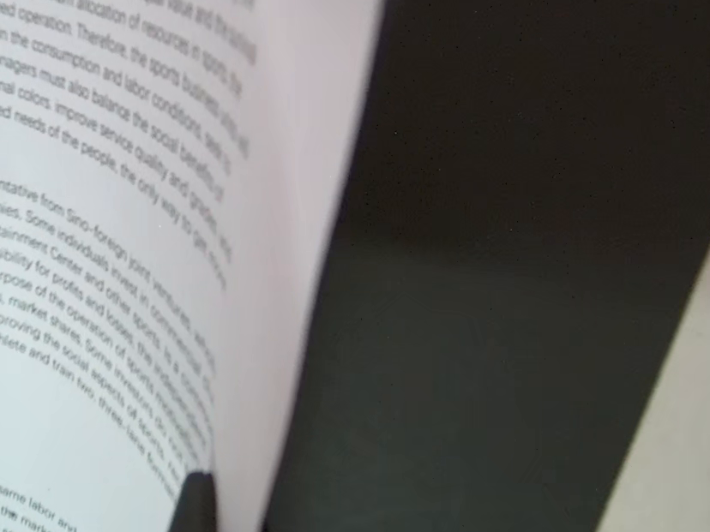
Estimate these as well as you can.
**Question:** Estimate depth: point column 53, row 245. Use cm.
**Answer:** 14.1 centimeters

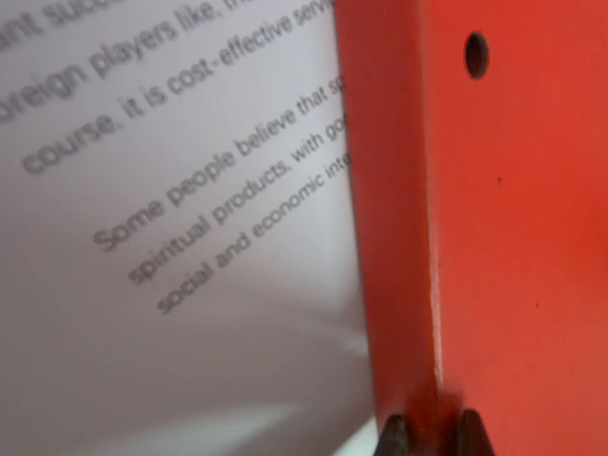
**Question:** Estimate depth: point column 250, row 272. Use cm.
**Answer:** 8.1 centimeters

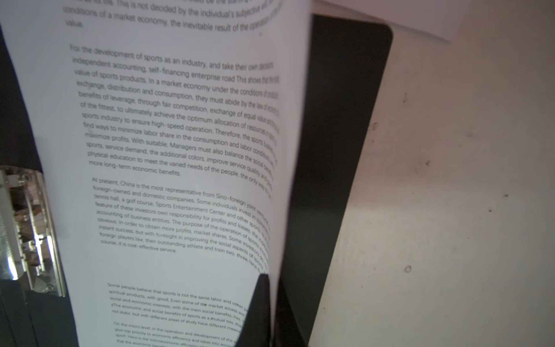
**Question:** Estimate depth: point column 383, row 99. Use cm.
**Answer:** 11.0 centimeters

